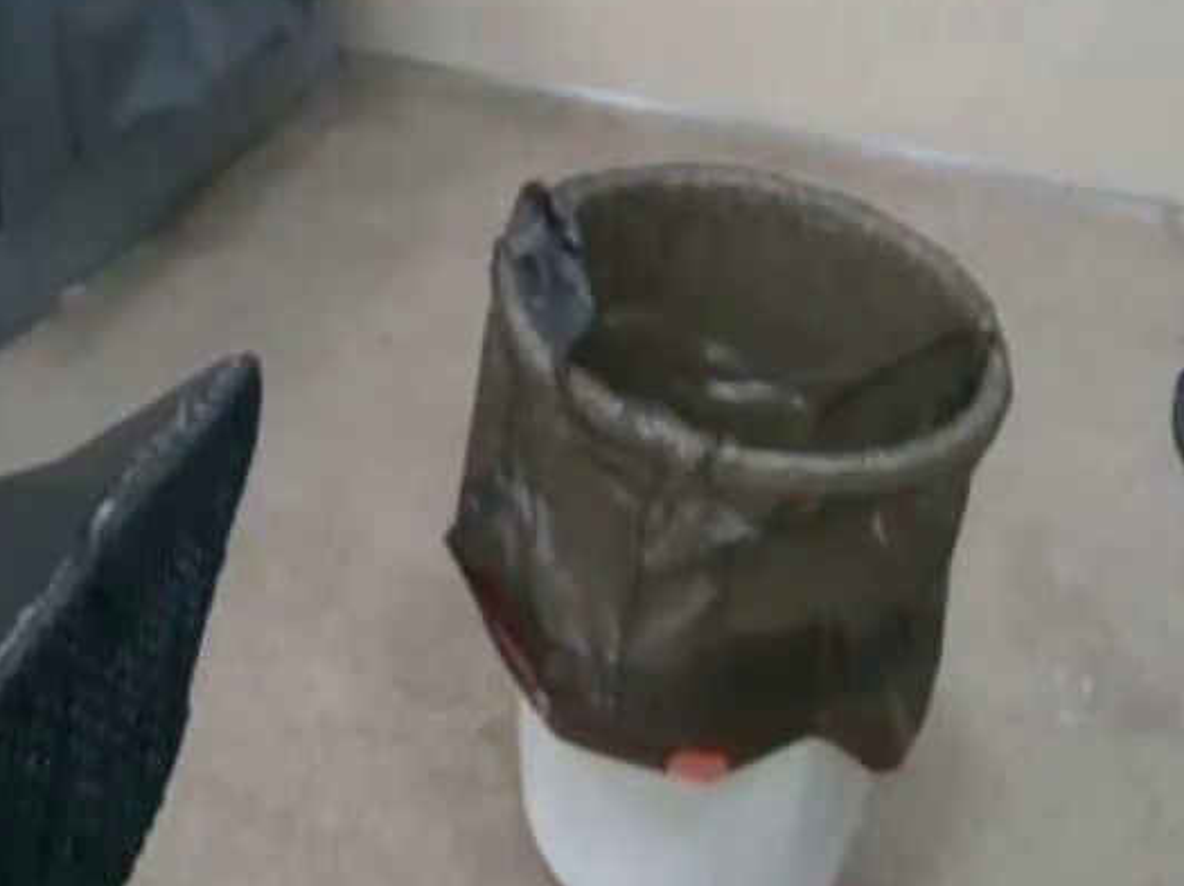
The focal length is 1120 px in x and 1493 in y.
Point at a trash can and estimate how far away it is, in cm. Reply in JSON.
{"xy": [745, 388], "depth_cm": 67.2}
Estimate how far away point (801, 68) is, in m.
1.471
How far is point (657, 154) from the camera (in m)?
1.414
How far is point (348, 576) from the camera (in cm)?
76.7
